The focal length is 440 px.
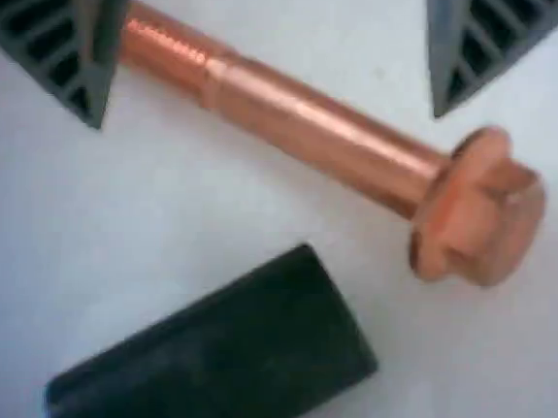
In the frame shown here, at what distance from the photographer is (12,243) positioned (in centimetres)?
14.7

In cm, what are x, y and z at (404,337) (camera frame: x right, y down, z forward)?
(4.7, 4.8, 16.9)

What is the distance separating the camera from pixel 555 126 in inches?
5.31

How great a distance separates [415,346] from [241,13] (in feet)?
0.436

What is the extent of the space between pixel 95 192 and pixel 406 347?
125 mm

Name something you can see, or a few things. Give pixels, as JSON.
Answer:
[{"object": "copper bolt", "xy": [309, 128]}, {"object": "black sleeve", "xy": [213, 361]}]

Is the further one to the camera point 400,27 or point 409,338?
point 409,338

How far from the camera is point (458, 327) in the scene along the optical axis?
167 mm

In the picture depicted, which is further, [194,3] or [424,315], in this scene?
[424,315]

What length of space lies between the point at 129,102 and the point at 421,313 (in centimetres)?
12.4

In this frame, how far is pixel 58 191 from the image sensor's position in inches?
5.47

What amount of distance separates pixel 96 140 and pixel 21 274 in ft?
0.194

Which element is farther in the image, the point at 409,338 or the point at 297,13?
the point at 409,338

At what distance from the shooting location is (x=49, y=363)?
171 mm

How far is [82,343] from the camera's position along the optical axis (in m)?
0.168

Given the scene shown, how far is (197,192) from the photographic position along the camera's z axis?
0.461 feet

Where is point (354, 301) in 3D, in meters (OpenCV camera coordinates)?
(0.027, 0.033, 0.161)

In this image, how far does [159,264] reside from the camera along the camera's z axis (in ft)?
0.500
